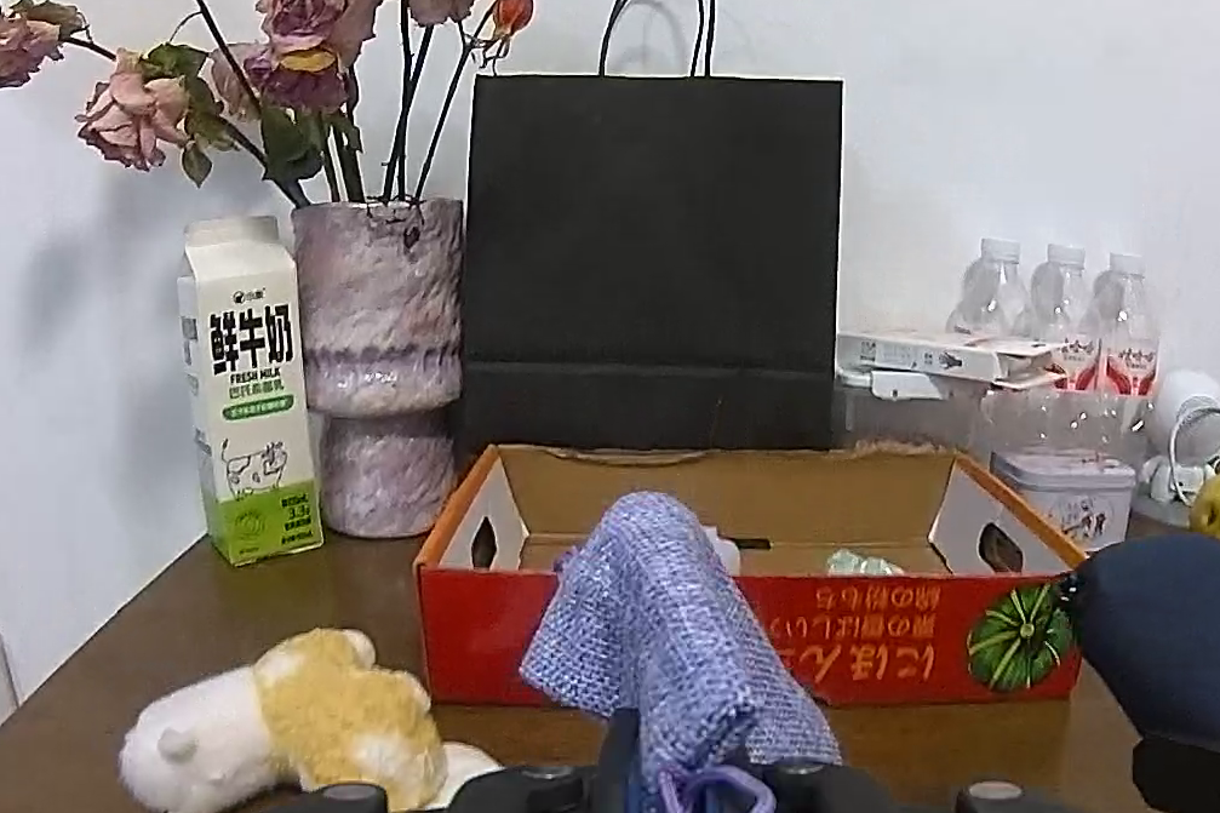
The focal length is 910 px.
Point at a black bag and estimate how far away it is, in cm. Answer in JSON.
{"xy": [652, 257], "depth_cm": 58.5}
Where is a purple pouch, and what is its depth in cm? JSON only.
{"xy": [677, 669], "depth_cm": 12.9}
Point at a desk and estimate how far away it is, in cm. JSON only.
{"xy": [107, 669], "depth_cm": 42.2}
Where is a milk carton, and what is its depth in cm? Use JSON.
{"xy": [246, 390], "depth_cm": 54.8}
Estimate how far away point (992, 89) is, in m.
0.654
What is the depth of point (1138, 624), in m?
0.187
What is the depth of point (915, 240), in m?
0.694
